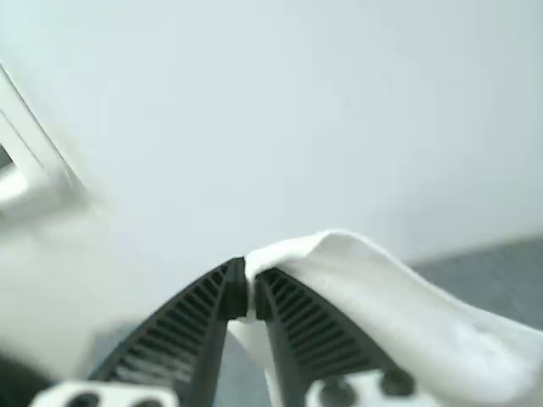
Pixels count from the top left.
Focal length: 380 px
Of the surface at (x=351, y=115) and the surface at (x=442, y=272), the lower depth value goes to the surface at (x=351, y=115).
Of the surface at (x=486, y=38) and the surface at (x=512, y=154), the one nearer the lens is the surface at (x=486, y=38).
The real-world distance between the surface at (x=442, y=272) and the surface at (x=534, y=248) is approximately 11.4 centimetres.
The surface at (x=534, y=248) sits 48.0 centimetres from the camera.
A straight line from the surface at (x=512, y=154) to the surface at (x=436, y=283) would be 17.8 centimetres long.
